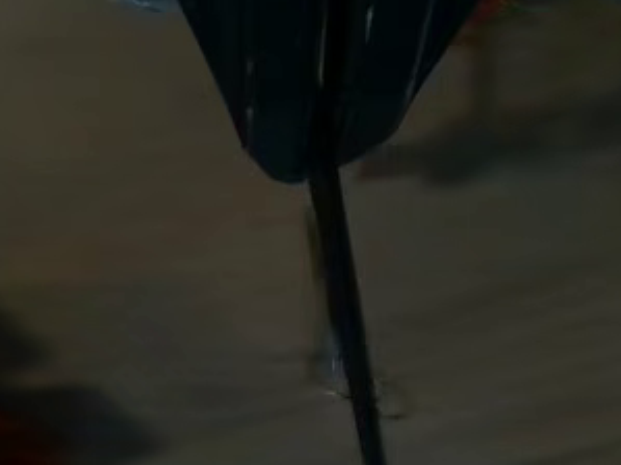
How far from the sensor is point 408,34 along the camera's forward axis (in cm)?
7.8

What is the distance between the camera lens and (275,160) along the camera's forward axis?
3.87 inches

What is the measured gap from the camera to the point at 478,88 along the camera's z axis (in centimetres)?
23.6

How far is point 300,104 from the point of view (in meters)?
0.087

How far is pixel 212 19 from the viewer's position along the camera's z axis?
0.078 m

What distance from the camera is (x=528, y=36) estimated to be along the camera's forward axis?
22.3 centimetres

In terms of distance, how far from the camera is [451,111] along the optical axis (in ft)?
0.794

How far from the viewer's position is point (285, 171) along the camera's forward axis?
0.331 feet

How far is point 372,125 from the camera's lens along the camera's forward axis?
9.2 centimetres
